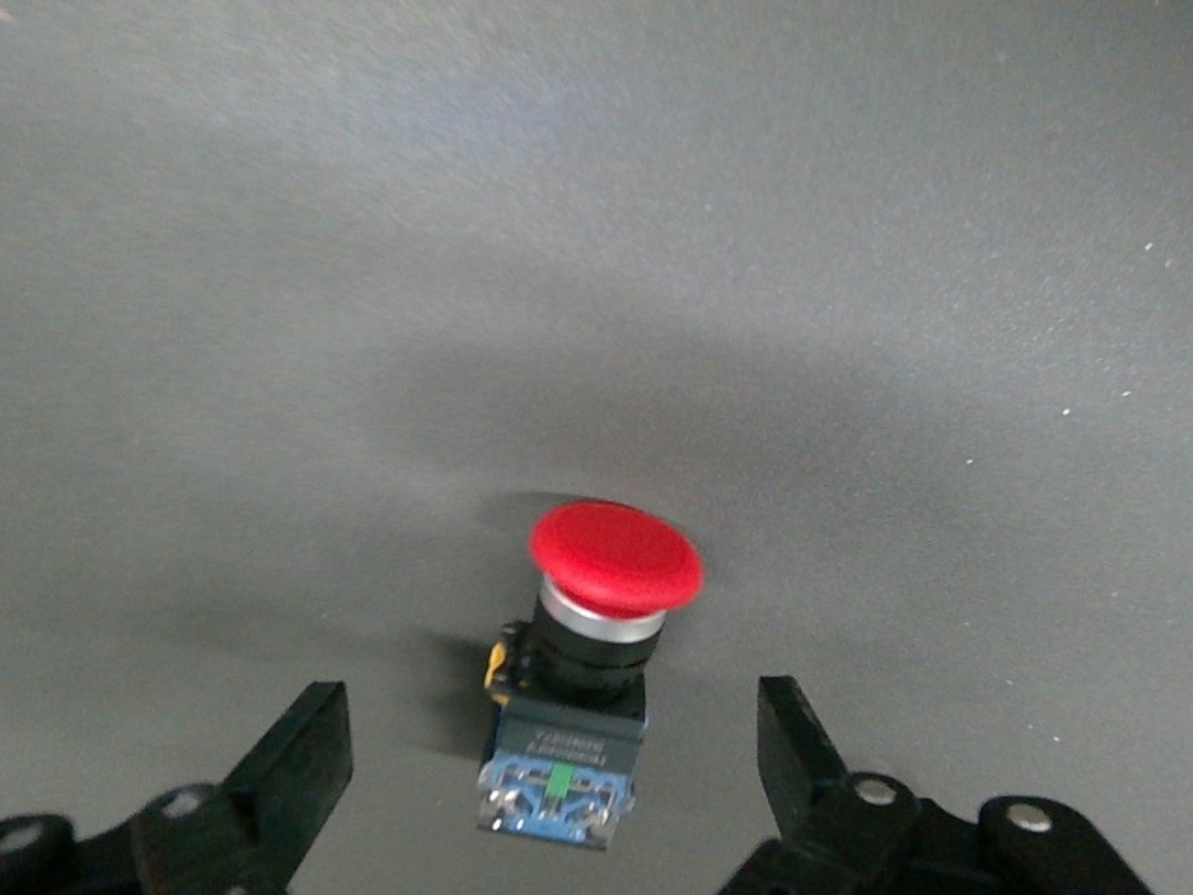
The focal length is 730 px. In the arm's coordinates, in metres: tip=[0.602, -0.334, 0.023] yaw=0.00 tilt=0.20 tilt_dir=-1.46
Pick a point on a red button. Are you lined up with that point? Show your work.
Red button: pixel (597, 653)
Spot straight below the gripper: (557, 726)
Gap right in the image ≈ 0.010 m
Gap up in the image ≈ 0.019 m
Image right, in the arm's axes = (cos(yaw), sin(yaw)) = (cos(0.00), sin(0.00)) = (1.000, 0.000)
Image up, in the arm's axes = (-sin(yaw), cos(yaw)) = (0.000, 1.000)
Move = gap right × image right + gap up × image up = 0.010 × (1.000, 0.000) + 0.019 × (0.000, 1.000) = (0.010, 0.019) m
Target = tip + move = (0.602, -0.334) + (0.010, 0.019) = (0.612, -0.315) m
Length of the move = √(0.010² + 0.019²) = 0.021 m
Lined up (within 0.02 m)? 0.021 ≥ 0.02, so no
